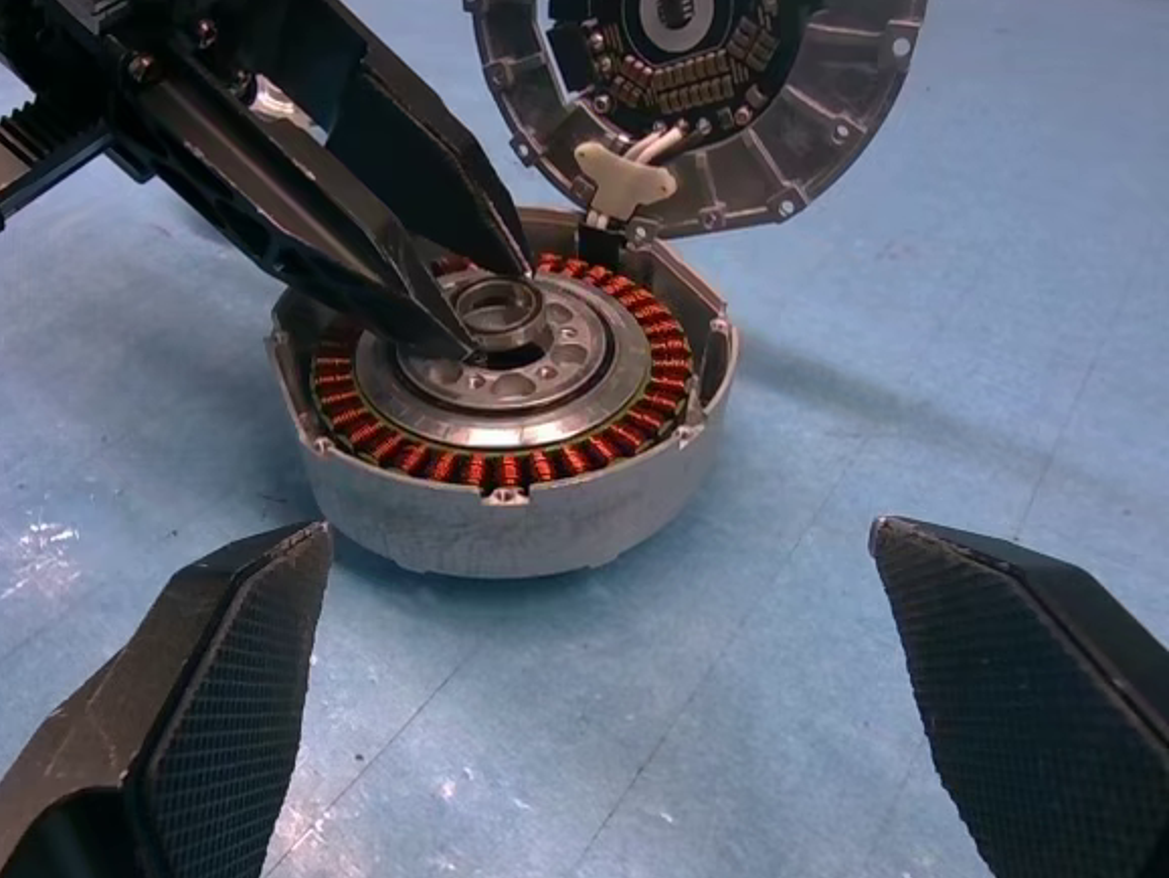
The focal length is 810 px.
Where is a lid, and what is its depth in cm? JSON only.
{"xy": [686, 102], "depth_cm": 17.2}
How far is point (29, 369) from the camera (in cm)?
21.0
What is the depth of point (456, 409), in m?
0.156
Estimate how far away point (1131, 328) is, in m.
0.216
